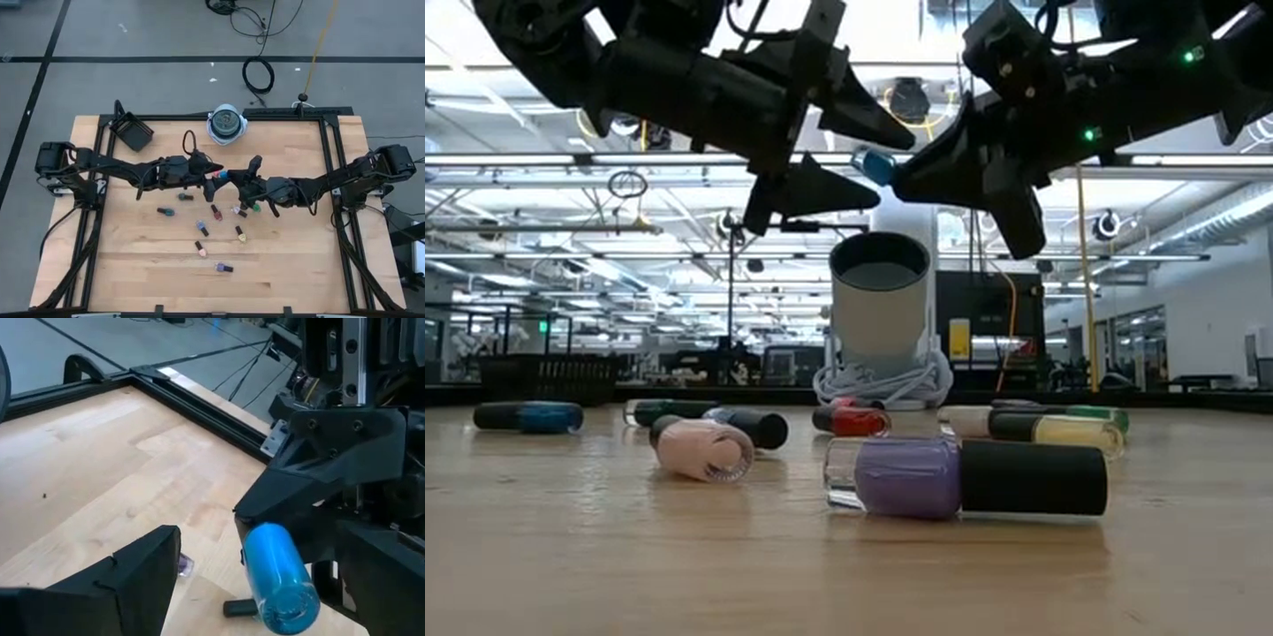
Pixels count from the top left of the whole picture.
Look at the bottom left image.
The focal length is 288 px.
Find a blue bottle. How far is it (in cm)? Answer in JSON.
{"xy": [280, 578], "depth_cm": 8.2}
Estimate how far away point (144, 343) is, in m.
3.13
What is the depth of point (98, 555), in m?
0.27
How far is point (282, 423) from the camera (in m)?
0.65
